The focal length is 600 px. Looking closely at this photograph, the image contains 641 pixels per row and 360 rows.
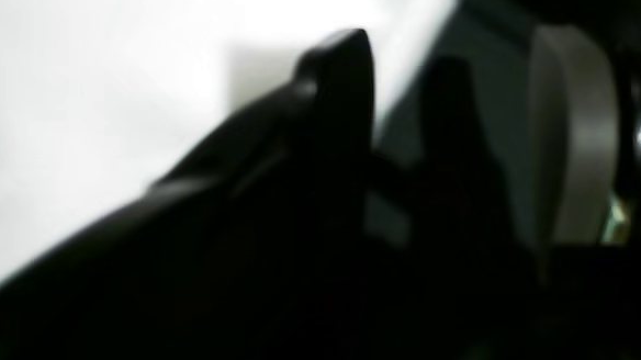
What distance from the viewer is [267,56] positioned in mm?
197

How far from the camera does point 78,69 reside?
209 millimetres

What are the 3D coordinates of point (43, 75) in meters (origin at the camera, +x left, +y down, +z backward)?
(0.084, -0.034, -0.211)

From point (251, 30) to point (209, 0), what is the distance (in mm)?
16

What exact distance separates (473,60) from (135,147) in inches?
4.34

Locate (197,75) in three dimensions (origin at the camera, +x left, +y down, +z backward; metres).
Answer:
(0.037, -0.034, -0.202)

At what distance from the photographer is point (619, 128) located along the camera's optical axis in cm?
7.6

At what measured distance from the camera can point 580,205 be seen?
8.2 centimetres

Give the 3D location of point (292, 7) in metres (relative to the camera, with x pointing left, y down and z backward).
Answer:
(0.008, -0.055, -0.194)

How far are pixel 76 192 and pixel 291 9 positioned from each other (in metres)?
0.089

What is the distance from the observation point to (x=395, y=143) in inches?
7.51

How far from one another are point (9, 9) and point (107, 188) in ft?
0.211

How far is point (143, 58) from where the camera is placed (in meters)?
0.204

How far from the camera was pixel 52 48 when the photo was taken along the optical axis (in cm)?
21.0

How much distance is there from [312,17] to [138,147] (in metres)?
0.068

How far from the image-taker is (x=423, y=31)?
0.612ft

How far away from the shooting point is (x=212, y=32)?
0.199 m

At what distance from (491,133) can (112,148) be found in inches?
4.71
